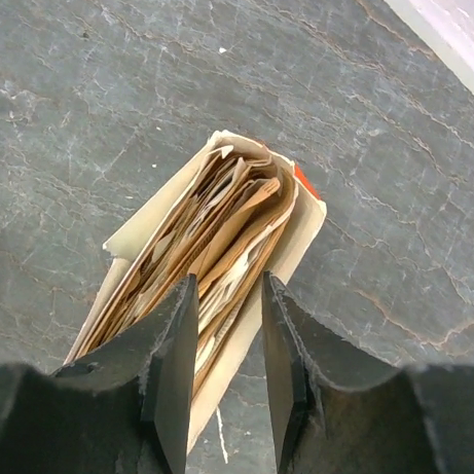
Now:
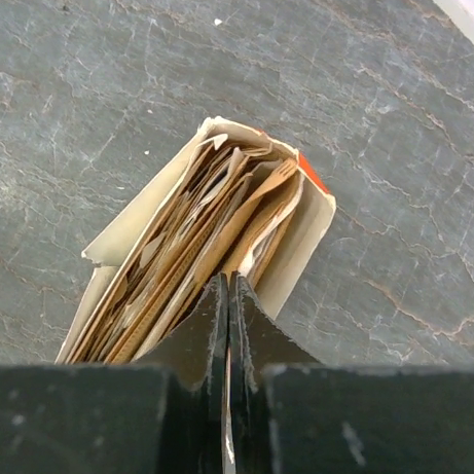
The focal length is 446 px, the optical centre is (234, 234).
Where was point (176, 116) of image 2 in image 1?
[182, 133]
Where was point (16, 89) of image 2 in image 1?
[38, 106]
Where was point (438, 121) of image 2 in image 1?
[424, 144]
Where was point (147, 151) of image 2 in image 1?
[155, 164]
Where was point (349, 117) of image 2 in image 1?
[341, 138]
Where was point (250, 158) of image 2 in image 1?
[252, 168]
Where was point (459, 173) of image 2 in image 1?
[443, 192]
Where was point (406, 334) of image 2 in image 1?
[394, 343]
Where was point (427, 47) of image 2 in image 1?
[413, 77]
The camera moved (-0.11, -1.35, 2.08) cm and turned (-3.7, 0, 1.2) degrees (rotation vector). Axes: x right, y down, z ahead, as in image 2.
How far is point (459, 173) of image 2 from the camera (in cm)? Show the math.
Match in image 1: (443, 192)
Lens distortion: small
Corrected for the turn = (443, 192) rotated by (3.7, 0, -1.2) degrees = (444, 158)
Parallax in x = 444 - 459 = -15 px
Pixels from centre = 444 - 234 = 210 px
Depth = (focal length * move right - pixels from centre * move ahead) / parallax = (446 * (-0.11) - 210 * 2.08) / (-15) = (-49.06 - 436.8) / (-15) = -485.86 / (-15) = 32.4 cm
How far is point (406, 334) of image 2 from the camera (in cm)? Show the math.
Match in image 1: (394, 343)
Lens distortion: small
Corrected for the turn = (394, 343) rotated by (3.7, 0, -1.2) degrees = (394, 310)
Parallax in y = 310 - 334 = -24 px
Pixels from centre = 310 - 234 = 76 px
Depth = (focal length * move down - pixels from centre * move ahead) / parallax = (446 * (-1.35) - 76 * 2.08) / (-24) = (-602.1 - 158.08) / (-24) = -760.18 / (-24) = 31.7 cm
